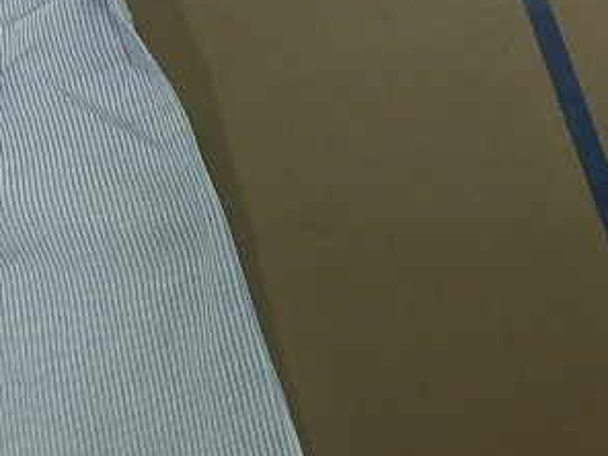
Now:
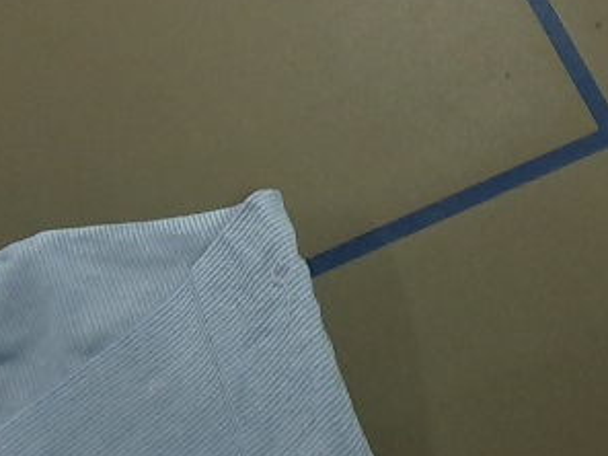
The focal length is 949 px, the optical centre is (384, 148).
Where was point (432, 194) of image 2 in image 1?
out of view
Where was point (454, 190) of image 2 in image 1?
out of view
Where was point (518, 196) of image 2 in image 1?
out of view
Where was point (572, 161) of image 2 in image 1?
out of view
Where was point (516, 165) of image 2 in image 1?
out of view
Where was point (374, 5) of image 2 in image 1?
out of view
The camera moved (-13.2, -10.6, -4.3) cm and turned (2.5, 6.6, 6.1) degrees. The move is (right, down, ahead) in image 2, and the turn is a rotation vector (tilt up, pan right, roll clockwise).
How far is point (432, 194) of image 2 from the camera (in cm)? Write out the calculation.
In image 1: out of view, so can't triangulate
Estimated depth ≈ 46.7 cm
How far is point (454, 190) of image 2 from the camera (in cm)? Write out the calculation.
In image 1: out of view, so can't triangulate
Estimated depth ≈ 46.6 cm
